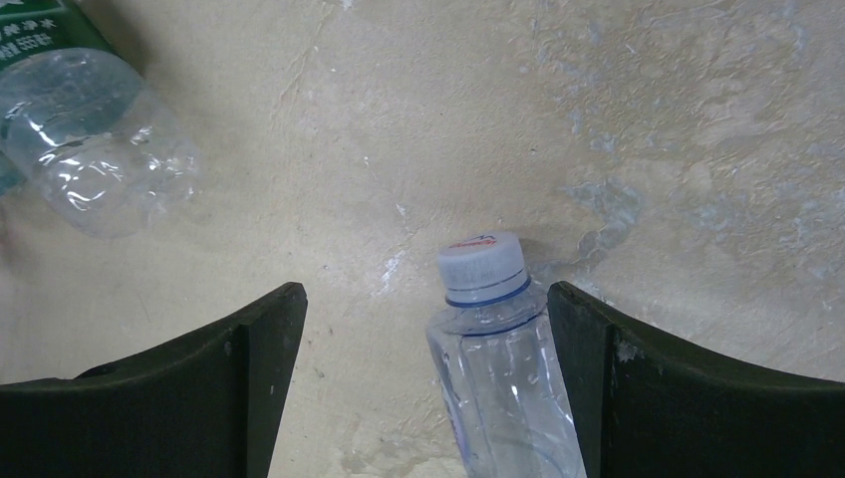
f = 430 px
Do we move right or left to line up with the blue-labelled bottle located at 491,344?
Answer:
Right.
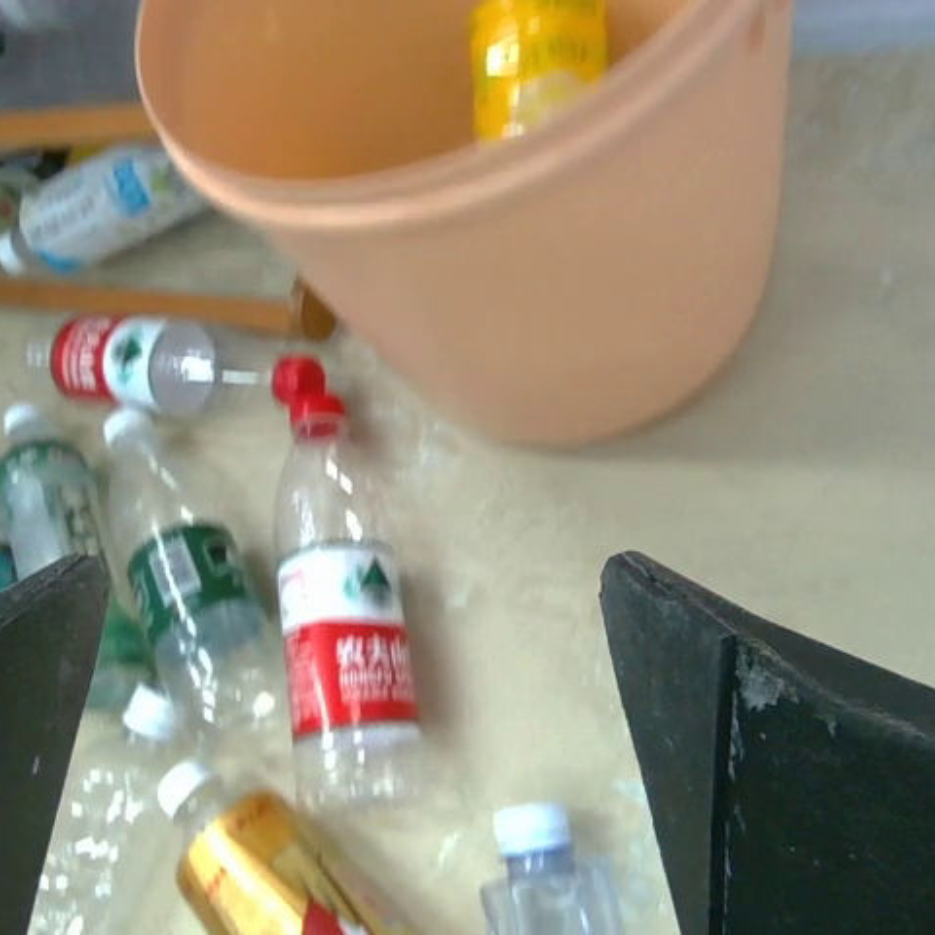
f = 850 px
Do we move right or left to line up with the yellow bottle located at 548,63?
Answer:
Right.
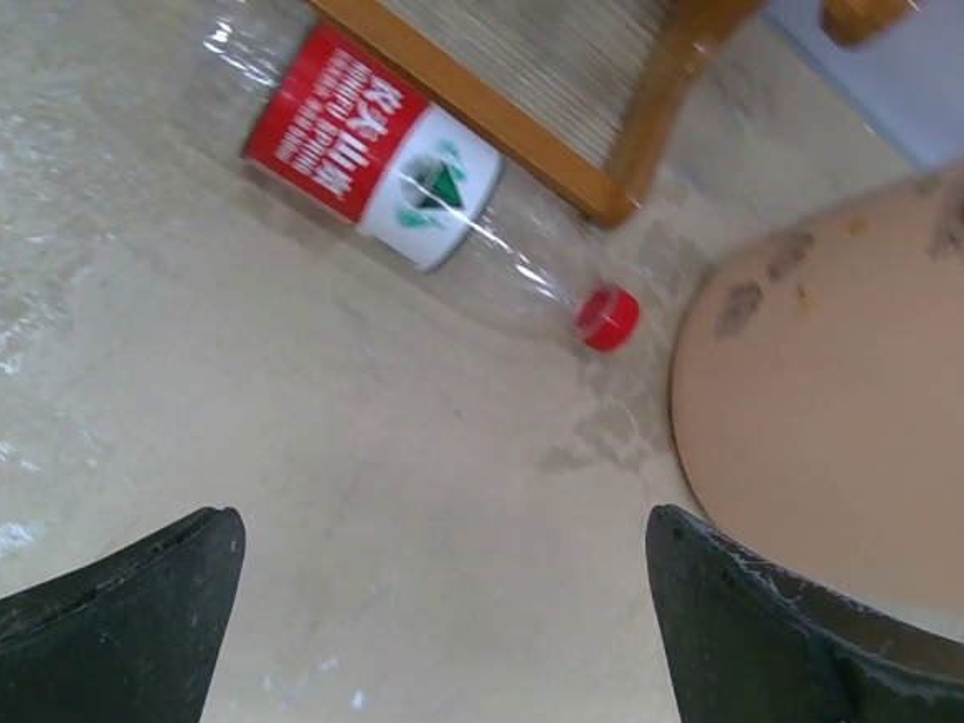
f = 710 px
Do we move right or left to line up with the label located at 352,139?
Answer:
Left.
